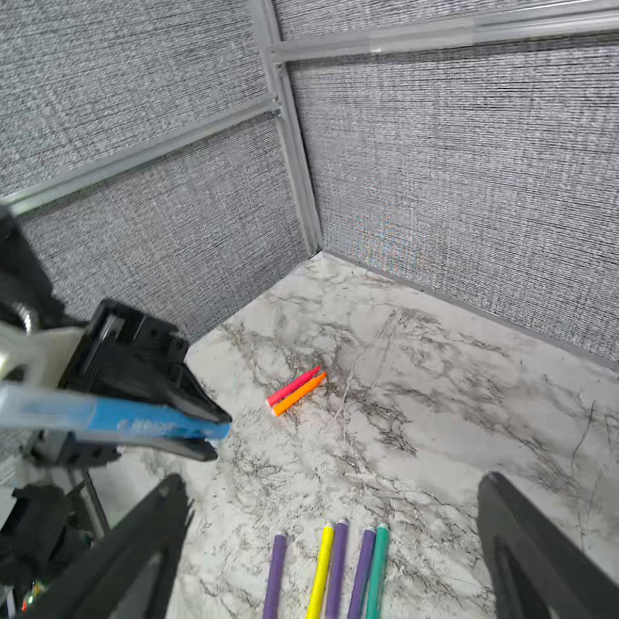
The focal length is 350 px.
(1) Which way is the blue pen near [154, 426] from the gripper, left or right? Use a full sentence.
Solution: From the hand's current position, the blue pen near [154, 426] is to the left.
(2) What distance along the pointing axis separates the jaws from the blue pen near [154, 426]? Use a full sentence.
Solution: The approach-axis offset between the TCP and the blue pen near [154, 426] is 3.1 in.
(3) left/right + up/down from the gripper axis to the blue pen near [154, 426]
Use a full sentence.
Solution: It's 4.0 in to the left and 2.2 in down in the gripper's frame.
